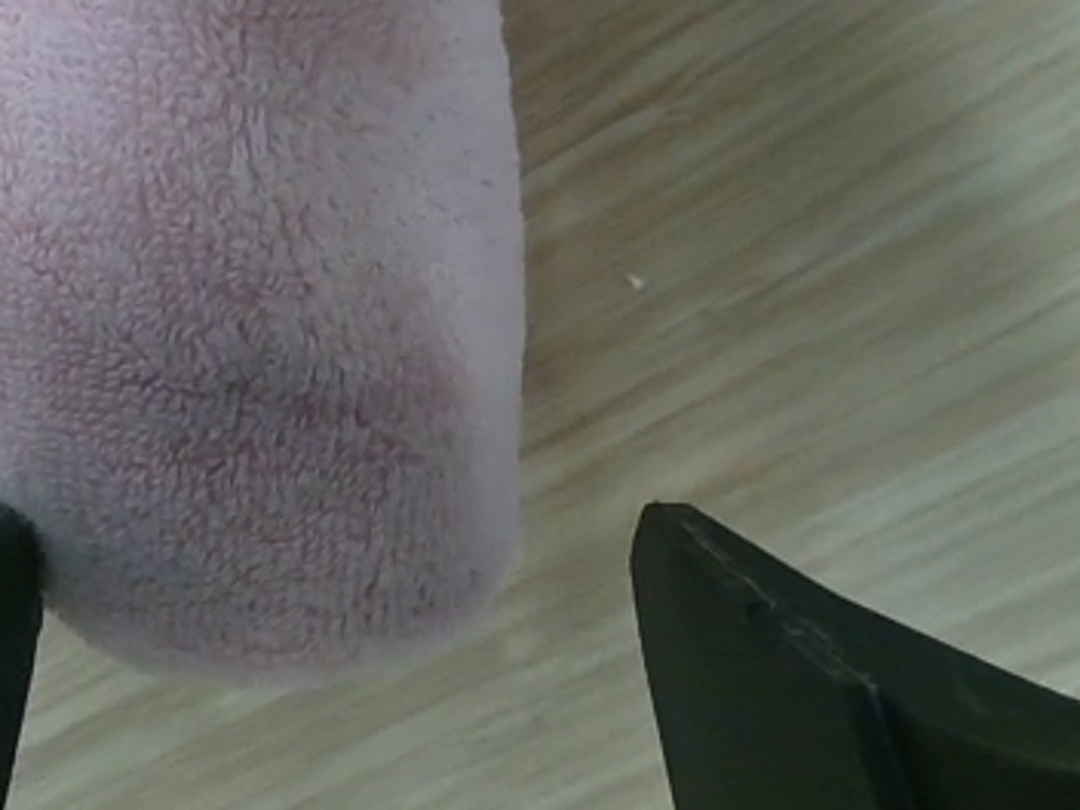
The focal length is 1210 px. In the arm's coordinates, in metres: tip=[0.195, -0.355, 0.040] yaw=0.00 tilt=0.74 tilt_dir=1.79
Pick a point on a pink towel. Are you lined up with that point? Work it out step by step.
Pink towel: at (93, 75)
Where the gripper would land if lowered straight down: (353, 534)
Offset right in the image ≈ -0.021 m
Offset up in the image ≈ 0.053 m
Image right, in the arm's axes = (cos(yaw), sin(yaw)) = (cos(0.00), sin(0.00)) = (1.000, 0.000)
Image up, in the arm's axes = (-sin(yaw), cos(yaw)) = (0.000, 1.000)
Move = offset right × image right + offset up × image up = -0.021 × (1.000, 0.000) + 0.053 × (0.000, 1.000) = (-0.021, 0.053) m
Target = tip + move = (0.195, -0.355) + (-0.021, 0.053) = (0.174, -0.302) m
Distance to move = √((-0.021)² + 0.053²) = 0.057 m
Lined up (within 0.02 m)? 0.057 ≥ 0.02, so no
